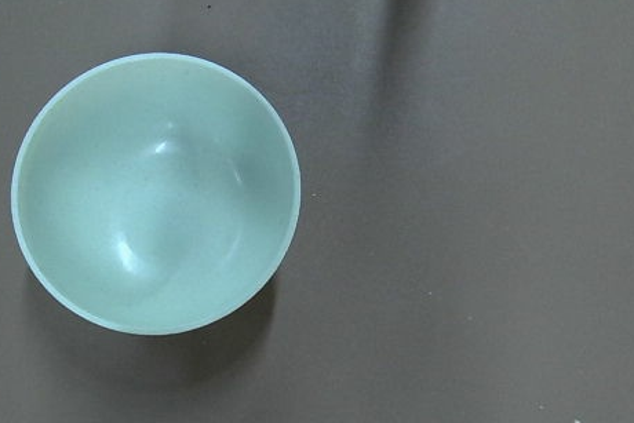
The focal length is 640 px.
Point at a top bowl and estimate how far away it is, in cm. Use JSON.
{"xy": [156, 177], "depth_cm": 35.2}
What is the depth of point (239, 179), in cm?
34.3
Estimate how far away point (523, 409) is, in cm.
33.5
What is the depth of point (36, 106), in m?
0.36
